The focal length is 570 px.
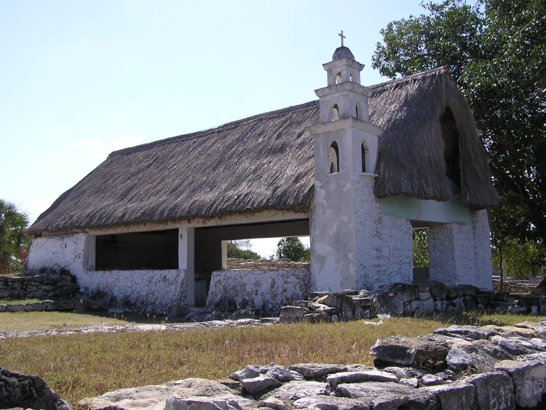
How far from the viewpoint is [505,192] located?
56.6 feet

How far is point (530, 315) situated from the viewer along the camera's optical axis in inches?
425

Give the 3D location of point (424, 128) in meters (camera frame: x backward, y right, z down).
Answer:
(-12.91, 3.44, -1.74)

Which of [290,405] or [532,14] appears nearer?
[290,405]

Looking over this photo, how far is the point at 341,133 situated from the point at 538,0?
6784 millimetres

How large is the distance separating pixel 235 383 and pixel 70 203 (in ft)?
51.5

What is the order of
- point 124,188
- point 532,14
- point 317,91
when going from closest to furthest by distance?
1. point 317,91
2. point 532,14
3. point 124,188

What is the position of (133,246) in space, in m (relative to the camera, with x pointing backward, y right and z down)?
(-19.83, -4.88, 1.46)

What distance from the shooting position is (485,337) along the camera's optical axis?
5934 mm

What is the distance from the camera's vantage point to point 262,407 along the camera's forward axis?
3627 millimetres

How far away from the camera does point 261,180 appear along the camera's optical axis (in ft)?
42.9

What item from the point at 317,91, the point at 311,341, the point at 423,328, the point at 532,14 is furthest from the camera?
the point at 532,14

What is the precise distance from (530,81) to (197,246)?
39.3 feet

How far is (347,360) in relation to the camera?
17.5 feet

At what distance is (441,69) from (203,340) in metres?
9.87

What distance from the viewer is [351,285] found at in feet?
36.2

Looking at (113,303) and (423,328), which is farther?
(113,303)

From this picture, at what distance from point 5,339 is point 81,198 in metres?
11.6

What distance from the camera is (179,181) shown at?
15562mm

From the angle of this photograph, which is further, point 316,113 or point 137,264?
point 137,264

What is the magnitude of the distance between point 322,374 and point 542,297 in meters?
8.35

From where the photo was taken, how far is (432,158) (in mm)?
12797

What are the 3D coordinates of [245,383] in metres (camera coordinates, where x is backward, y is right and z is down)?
(-4.00, -0.19, 1.26)
